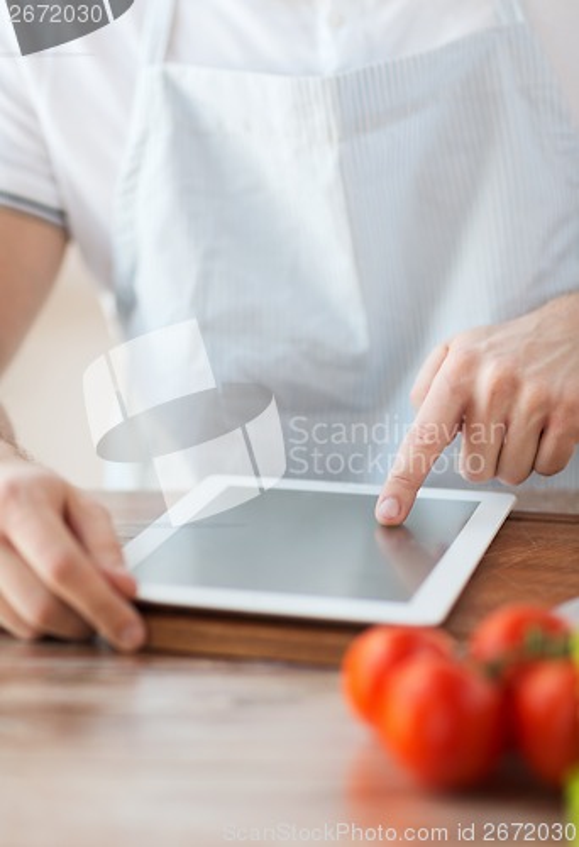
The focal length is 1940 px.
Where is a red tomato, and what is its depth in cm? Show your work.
Pixel: (442, 722)
Endpoints: (400, 666), (485, 776)
Size in the image = √((485 − 400)² + (776 − 666)²) = 139 px
Actual size ≈ 6.9 cm
Depth = focal length × actual size ÷ size in the image = 1940 × 6.9 ÷ 139 = 96.3 cm
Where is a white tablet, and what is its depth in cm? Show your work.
Pixel: (315, 553)
Endpoints: (129, 556), (485, 549)
Size in the image = √((485 − 129)² + (556 − 549)²) = 356 px
Actual size ≈ 23.2 cm
Depth = focal length × actual size ÷ size in the image = 1940 × 23.2 ÷ 356 = 126.4 cm
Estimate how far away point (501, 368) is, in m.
1.381
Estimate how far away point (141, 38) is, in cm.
155.5
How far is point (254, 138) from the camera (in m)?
1.547
